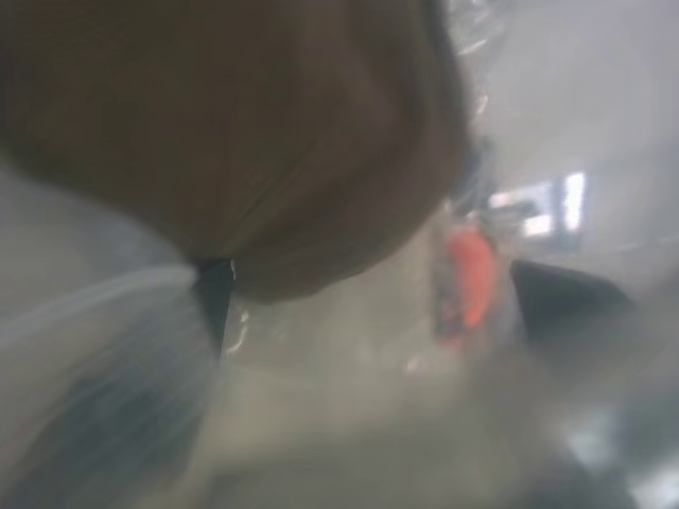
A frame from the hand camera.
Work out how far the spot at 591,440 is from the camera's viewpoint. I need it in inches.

About 4.1 in

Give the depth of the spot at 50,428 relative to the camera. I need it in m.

About 0.084 m

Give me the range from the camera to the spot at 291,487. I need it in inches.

About 5.7 in

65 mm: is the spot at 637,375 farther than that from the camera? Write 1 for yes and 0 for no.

1

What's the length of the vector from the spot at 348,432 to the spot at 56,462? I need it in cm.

About 14.1 cm

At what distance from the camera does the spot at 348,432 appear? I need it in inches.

About 8.0 in

